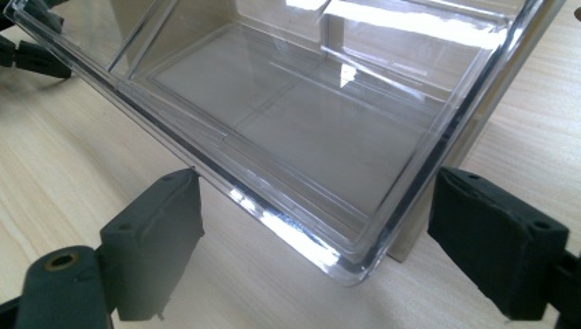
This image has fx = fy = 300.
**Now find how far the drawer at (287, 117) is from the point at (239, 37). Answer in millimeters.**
Somewhere around 126 millimeters.

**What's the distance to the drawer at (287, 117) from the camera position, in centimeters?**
22.2 centimeters from the camera.

